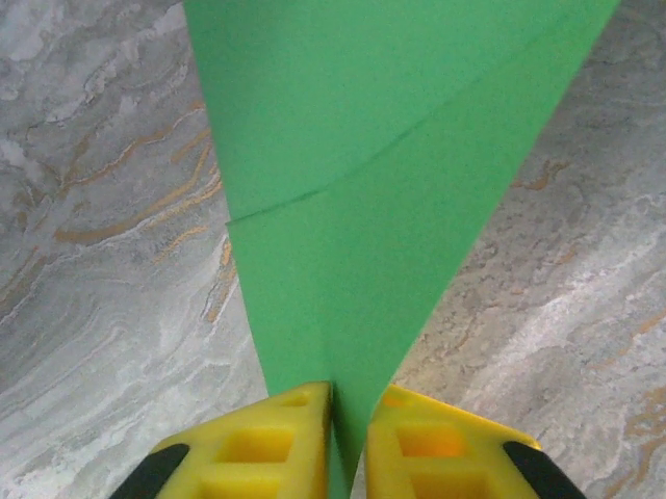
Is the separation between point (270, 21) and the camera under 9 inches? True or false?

True.

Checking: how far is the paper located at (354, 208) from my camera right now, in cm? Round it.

About 10 centimeters from the camera.

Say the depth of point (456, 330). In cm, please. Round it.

About 11 centimeters.

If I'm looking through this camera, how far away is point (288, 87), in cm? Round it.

It's about 10 centimeters away.

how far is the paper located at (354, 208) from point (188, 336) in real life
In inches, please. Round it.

About 2 inches apart.

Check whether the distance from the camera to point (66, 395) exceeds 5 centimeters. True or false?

True.

